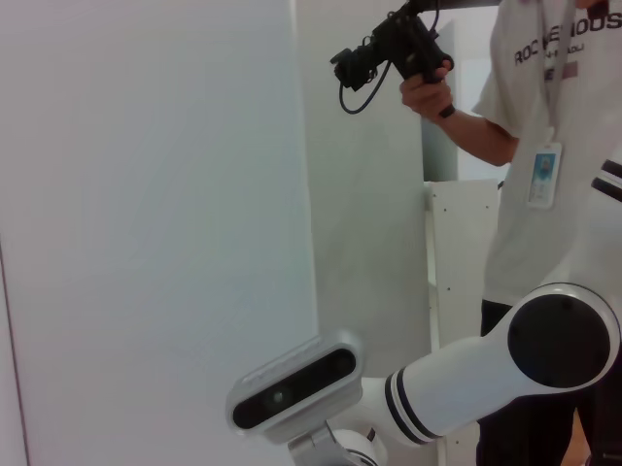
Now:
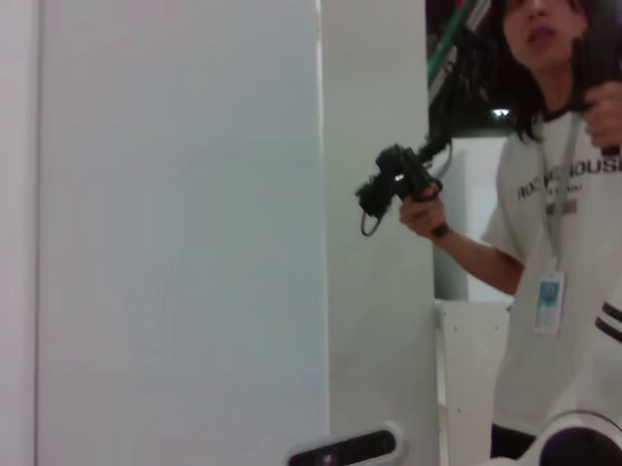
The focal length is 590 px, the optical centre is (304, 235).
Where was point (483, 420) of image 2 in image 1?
[474, 297]
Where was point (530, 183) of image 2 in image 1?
[527, 47]
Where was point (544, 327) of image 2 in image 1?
[538, 201]
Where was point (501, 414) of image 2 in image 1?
[491, 290]
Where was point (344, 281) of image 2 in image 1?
[331, 166]
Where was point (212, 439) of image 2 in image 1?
[196, 332]
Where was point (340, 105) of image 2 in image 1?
out of view
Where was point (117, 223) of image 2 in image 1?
[69, 110]
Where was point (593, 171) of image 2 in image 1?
[596, 28]
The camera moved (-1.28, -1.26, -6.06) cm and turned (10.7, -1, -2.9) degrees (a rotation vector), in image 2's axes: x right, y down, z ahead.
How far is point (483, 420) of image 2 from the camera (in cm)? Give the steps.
Match in image 1: (474, 297)
Lens distortion: small
Without the rotation = (474, 297) rotated by (-10.7, 1, 2.9) degrees = (486, 422)
Parallax in x = 486 − 483 = 3 px, too small to triangulate
Estimated depth ≈ 173.7 cm
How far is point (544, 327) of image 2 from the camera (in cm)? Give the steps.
Match in image 1: (538, 201)
Lens distortion: small
Without the rotation = (538, 201) rotated by (-10.7, 1, 2.9) degrees = (551, 324)
Parallax in x = 551 − 544 = 7 px, too small to triangulate
Estimated depth ≈ 103.1 cm
